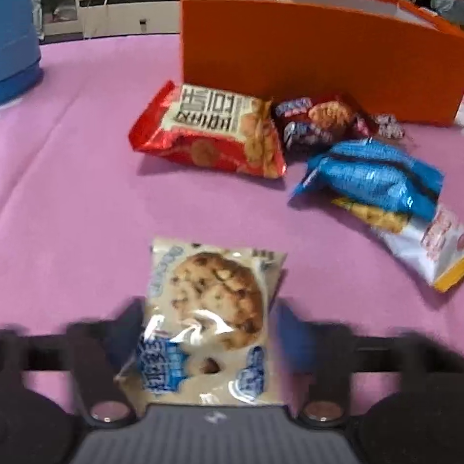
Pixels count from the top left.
Prompt: How far are the cookie packet at <189, 124> and the orange box at <281, 40> from each other (cm)? Just the number.
Response: 10.2

Prompt: how big is the cookie packet at <189, 124> lengthwise
Give it in cm. Just the number.
Response: 9.8

Prompt: Compare the cookie packet at <189, 124> with the blue packet at <366, 171>: which one is closer to the camera?
Response: blue packet

